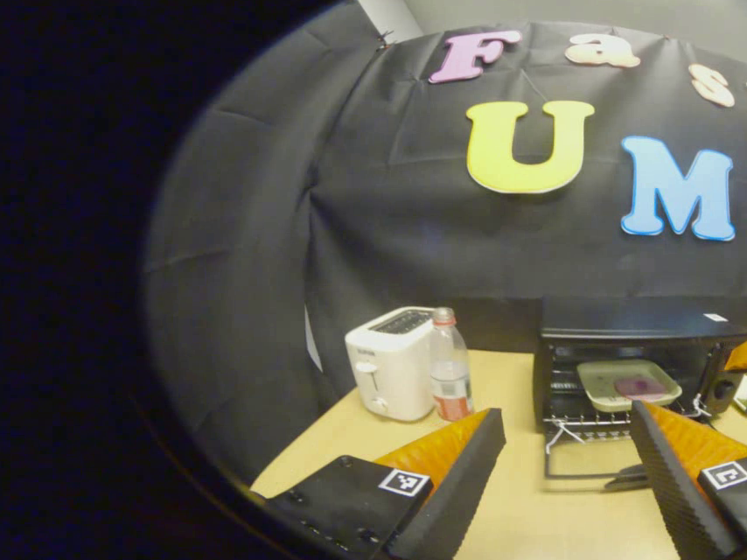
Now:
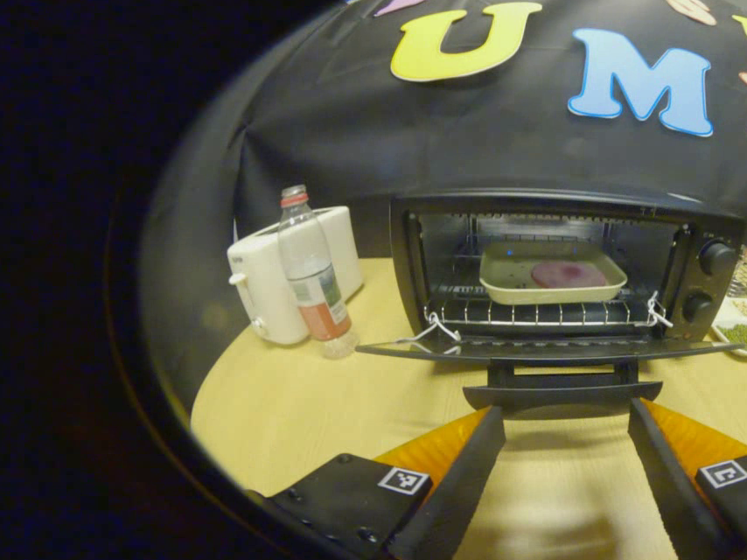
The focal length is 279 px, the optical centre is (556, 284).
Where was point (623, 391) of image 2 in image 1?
hidden
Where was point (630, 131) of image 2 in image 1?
[670, 244]
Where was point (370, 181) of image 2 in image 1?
[452, 280]
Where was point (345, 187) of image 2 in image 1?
[428, 281]
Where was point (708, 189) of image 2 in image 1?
[731, 288]
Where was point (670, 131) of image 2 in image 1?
[701, 240]
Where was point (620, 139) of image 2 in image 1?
[663, 252]
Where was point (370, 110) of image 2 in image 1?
[450, 213]
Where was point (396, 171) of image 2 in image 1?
[479, 275]
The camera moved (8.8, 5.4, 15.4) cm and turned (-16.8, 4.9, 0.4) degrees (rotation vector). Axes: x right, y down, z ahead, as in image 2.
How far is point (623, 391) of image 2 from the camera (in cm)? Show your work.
In image 1: hidden, so can't triangulate
Depth ~ 15.7 cm
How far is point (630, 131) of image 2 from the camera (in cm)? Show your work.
In image 1: (670, 244)
Lens distortion: too large to triangulate
Depth ~ 52.0 cm
